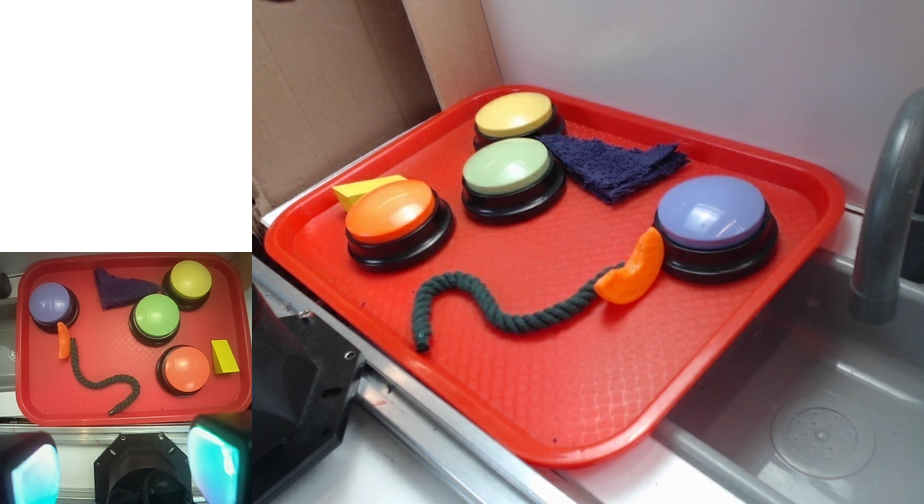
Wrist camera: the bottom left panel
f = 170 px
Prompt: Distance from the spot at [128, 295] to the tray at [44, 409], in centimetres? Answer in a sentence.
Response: The distance of the tray at [44, 409] from the spot at [128, 295] is about 24.3 centimetres.

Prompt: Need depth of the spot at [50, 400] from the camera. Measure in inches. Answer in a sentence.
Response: The range from the camera to the spot at [50, 400] is 11.5 inches.

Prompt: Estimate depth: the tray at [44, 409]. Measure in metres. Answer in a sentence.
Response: The estimated depth of the tray at [44, 409] from the camera is 0.290 metres.

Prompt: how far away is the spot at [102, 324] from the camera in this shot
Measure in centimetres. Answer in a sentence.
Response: From the viewpoint of this photo, the spot at [102, 324] is 30.3 centimetres away.

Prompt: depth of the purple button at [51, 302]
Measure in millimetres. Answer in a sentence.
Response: The camera is separated from the purple button at [51, 302] by 275 millimetres.

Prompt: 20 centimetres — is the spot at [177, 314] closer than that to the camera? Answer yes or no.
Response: No.

